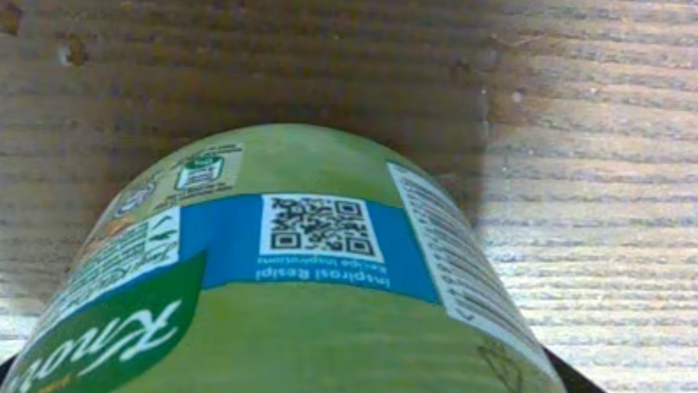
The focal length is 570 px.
Q1. Along the viewing direction, how far away is pixel 619,173?
A1. The camera is 10.9 cm from pixel 619,173.

Q2. Please report the distance between the lens and pixel 97,51.
A2. Somewhere near 8.1 cm.

Q3. which one is more distant pixel 684,71 or pixel 164,311
A3. Pixel 684,71 is further.

Q4. Distance of pixel 400,29 from the lens?
A4. Estimated at 8.8 cm.

